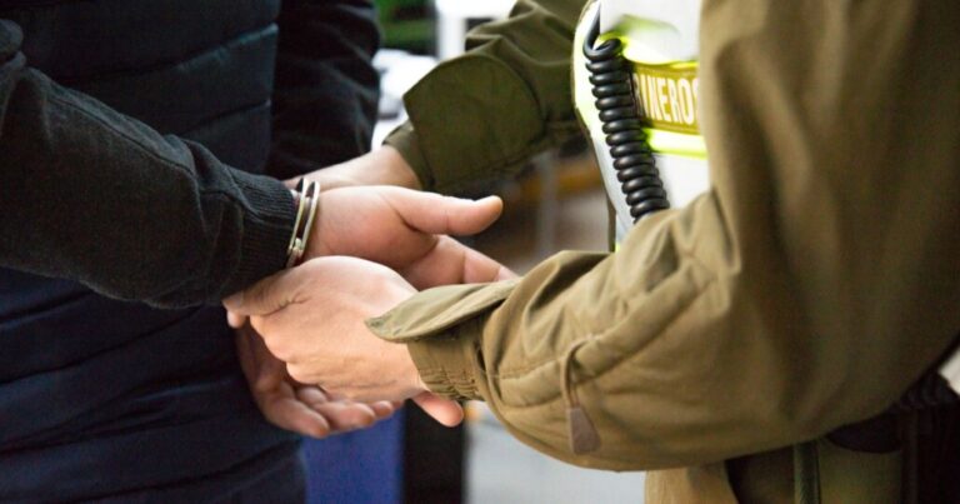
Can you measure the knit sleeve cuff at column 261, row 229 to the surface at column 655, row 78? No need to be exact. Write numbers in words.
thirty-six centimetres
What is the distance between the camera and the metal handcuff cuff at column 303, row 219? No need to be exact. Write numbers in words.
one hundred sixty-eight centimetres
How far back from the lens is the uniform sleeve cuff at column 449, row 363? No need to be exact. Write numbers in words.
one hundred forty-three centimetres
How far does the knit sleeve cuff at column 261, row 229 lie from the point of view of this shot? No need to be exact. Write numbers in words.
one hundred sixty-two centimetres
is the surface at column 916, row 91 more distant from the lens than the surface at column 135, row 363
no
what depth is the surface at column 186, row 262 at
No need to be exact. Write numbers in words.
one hundred fifty-six centimetres
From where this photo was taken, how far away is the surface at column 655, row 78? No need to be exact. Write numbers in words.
one hundred forty-five centimetres
